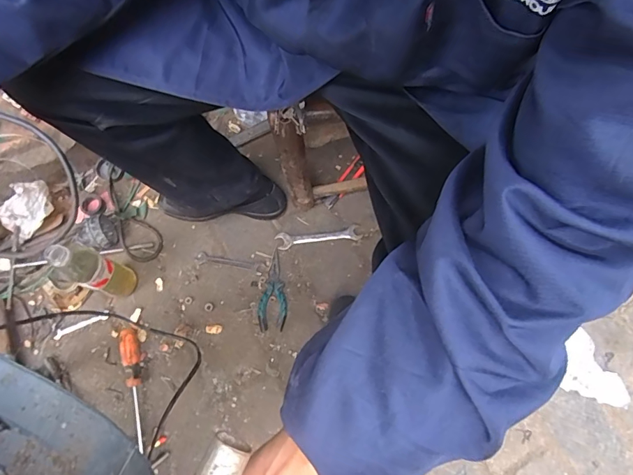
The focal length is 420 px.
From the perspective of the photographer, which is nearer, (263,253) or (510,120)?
(510,120)

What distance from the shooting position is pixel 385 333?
26.4 centimetres

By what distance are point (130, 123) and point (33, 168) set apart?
0.487 meters

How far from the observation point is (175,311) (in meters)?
0.847

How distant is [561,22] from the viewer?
198 mm

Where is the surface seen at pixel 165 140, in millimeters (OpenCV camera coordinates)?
(-213, -136, 588)

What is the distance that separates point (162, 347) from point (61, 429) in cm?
43.4

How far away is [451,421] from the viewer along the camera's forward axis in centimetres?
24.4

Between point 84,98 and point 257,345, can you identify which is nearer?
point 84,98

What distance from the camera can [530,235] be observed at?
21.2cm

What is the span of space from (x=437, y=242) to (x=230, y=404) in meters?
0.663

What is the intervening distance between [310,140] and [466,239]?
49.7 cm

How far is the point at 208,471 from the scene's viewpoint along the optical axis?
0.779 feet

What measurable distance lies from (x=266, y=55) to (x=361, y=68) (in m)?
0.174

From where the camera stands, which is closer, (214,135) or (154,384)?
(214,135)

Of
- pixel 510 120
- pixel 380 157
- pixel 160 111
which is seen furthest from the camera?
pixel 160 111

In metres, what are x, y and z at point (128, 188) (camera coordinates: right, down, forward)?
(-0.422, -0.110, 0.940)

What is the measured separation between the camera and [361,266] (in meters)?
0.863

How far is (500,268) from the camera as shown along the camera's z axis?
234 mm

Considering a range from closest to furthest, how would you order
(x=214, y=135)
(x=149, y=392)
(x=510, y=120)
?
(x=510, y=120), (x=214, y=135), (x=149, y=392)

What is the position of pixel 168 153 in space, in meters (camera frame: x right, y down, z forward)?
(-0.216, -0.123, 0.612)

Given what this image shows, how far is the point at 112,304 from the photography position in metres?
0.864

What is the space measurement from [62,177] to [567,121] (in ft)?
3.239
